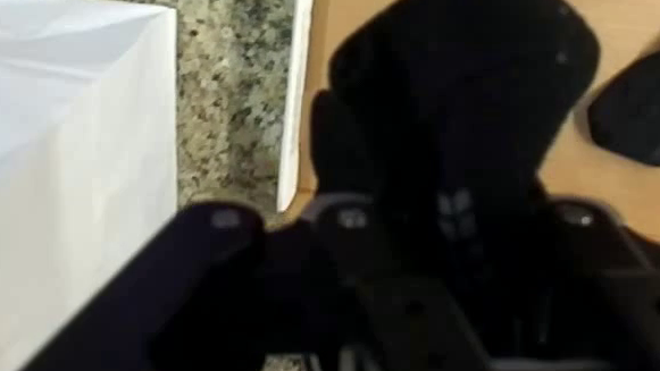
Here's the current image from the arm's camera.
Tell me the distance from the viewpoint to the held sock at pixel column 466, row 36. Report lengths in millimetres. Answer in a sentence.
It's roughly 126mm from the lens.
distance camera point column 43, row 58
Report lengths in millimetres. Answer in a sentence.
Its depth is about 465mm.
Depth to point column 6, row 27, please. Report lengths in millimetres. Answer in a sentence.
That's 504mm.
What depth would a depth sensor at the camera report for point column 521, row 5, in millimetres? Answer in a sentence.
The camera is 125mm from point column 521, row 5.
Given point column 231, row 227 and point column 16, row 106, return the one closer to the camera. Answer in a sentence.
I'd say point column 231, row 227.
